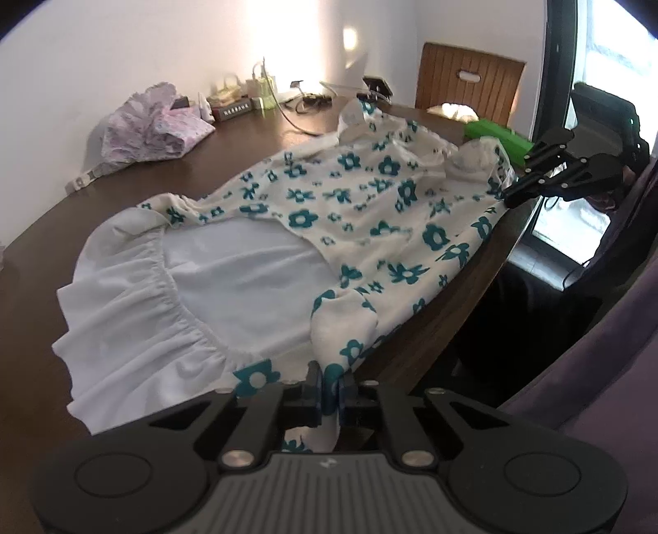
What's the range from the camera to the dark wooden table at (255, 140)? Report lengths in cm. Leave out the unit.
49.9

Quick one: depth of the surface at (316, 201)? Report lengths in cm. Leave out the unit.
31.5

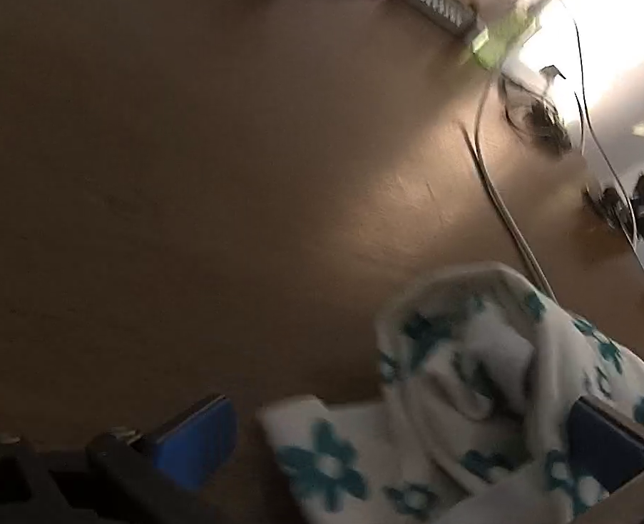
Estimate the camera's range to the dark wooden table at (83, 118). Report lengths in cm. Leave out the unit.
20.3

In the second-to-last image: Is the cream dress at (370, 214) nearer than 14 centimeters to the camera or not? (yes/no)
No

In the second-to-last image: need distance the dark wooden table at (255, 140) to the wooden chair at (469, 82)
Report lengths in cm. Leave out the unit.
79.7

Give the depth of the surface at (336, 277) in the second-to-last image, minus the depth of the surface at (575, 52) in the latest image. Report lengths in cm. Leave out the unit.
-51.7

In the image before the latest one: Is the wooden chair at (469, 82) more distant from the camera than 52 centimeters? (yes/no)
Yes

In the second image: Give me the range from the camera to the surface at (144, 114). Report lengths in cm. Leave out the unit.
22.5

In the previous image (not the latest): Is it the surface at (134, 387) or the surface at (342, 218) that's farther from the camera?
surface at (342, 218)

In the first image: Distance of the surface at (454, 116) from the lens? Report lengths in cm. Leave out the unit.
68.4

